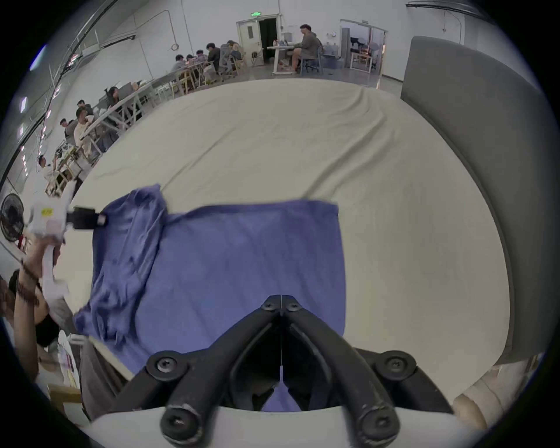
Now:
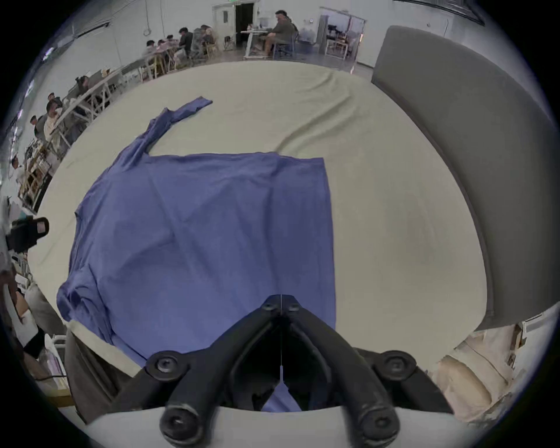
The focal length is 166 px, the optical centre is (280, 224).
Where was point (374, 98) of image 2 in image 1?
[407, 118]
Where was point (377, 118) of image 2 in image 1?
[412, 143]
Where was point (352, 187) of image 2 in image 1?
[388, 231]
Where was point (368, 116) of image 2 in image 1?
[404, 142]
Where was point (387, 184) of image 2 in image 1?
[423, 225]
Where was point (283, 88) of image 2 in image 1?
[316, 110]
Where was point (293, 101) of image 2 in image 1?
[328, 126]
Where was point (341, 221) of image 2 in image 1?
[375, 270]
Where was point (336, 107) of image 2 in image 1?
[372, 133]
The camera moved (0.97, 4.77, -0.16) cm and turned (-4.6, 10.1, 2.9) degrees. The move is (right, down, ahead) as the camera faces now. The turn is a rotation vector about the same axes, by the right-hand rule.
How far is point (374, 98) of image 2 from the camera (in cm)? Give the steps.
Same point in image 1: (407, 118)
Lens distortion: too large to triangulate
Depth ≈ 51.9 cm
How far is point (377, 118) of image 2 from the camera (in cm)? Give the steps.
Same point in image 1: (412, 143)
Lens distortion: too large to triangulate
Depth ≈ 41.3 cm
